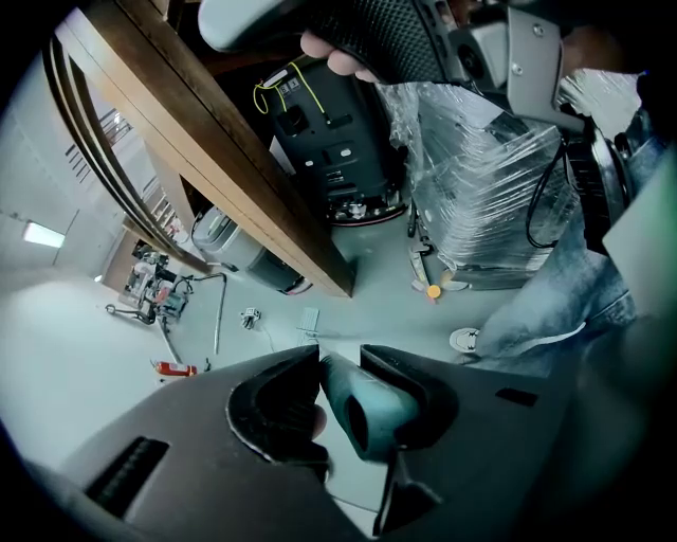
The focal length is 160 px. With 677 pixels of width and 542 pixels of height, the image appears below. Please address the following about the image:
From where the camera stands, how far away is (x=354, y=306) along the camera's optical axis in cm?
104.9

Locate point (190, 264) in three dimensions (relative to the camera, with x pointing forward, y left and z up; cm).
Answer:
(190.5, 222.9, 9.3)

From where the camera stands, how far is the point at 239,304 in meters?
1.51

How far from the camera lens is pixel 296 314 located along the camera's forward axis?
1190 millimetres

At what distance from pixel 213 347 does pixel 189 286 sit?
1.57m

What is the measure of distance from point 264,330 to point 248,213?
111.0cm

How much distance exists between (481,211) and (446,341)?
2.363ft

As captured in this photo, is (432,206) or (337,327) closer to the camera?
(432,206)

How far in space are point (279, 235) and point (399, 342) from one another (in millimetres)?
841

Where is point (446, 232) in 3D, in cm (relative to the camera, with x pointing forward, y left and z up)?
(52.0, -40.2, 14.1)

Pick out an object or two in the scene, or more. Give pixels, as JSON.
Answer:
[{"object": "mop handle", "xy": [365, 408]}]

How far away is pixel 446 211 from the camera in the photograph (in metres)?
0.46

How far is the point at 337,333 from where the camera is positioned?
1.01m

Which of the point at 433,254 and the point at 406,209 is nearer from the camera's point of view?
the point at 433,254

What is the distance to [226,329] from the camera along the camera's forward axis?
1429 mm

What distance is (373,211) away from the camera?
1.21 m

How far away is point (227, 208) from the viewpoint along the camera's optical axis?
43.4 cm

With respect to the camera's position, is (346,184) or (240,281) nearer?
(346,184)
